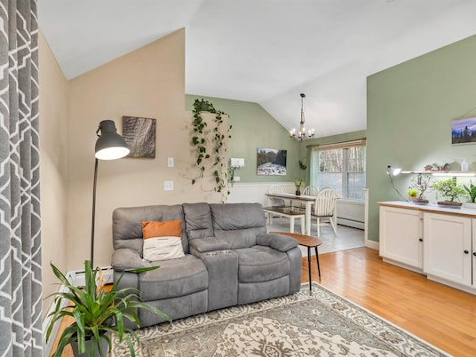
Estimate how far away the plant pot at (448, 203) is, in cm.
314.3
